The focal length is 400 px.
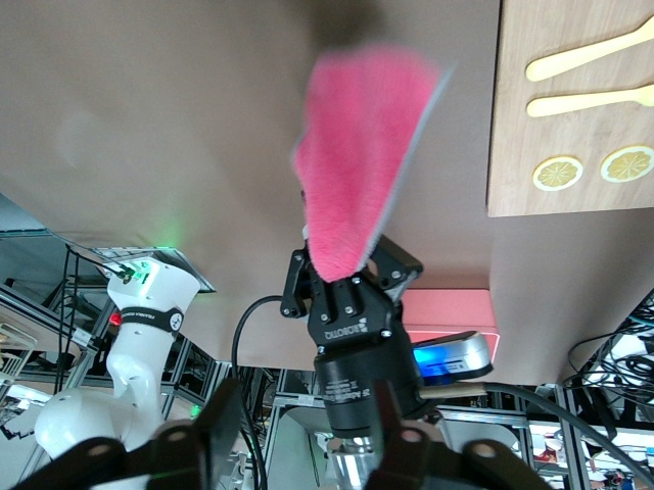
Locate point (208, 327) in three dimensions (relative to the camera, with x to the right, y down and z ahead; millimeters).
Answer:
(-352, 226, 1148)

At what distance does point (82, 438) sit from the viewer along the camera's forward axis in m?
0.609

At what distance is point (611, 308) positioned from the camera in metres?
0.827

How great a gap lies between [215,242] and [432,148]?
45.1 cm

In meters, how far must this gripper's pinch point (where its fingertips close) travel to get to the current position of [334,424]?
0.185

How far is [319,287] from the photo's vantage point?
0.353 meters

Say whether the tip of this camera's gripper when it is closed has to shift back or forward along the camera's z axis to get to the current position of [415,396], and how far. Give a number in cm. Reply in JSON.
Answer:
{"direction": "forward", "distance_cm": 14.8}

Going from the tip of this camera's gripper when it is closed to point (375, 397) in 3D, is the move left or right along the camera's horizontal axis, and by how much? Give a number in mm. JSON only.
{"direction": "right", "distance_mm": 27}

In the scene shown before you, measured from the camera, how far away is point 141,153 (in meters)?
0.588

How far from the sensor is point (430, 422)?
0.318 m

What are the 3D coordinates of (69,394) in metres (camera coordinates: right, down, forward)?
(-0.426, 0.238, 0.642)

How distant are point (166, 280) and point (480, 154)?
24.66 inches

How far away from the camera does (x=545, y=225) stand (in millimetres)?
629

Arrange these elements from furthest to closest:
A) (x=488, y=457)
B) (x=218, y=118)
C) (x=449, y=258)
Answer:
(x=449, y=258) → (x=218, y=118) → (x=488, y=457)

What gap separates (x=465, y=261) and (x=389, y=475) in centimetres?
69.8

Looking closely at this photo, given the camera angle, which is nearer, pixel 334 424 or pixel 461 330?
pixel 334 424

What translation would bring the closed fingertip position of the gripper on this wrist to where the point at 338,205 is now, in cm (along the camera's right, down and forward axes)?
(1.7, -9.7, 14.8)

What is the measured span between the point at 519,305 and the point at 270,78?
0.708 meters

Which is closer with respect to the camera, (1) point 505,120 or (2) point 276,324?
(1) point 505,120

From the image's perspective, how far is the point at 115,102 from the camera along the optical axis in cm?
51.6

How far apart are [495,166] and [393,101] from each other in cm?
28.1

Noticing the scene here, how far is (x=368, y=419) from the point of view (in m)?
0.311

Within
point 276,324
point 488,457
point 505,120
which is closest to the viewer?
point 488,457

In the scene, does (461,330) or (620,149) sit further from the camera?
(461,330)

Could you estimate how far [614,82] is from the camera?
415mm

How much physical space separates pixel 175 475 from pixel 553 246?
0.718 metres

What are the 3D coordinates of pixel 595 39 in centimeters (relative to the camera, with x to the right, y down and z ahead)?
(25.8, -20.5, 38.3)
